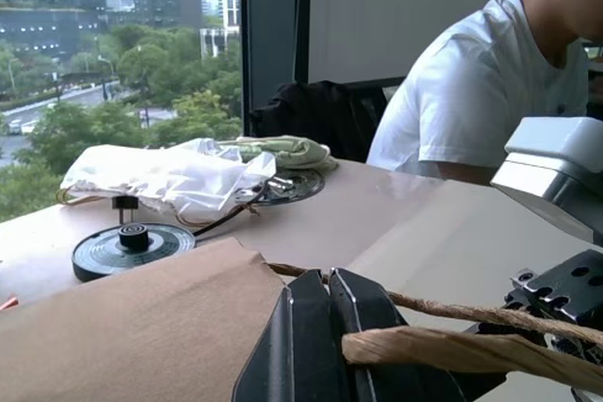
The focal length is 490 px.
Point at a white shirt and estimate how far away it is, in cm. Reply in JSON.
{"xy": [482, 78], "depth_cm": 81.5}
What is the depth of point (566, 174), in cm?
12.1
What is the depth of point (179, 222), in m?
0.597
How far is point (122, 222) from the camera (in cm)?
58.2
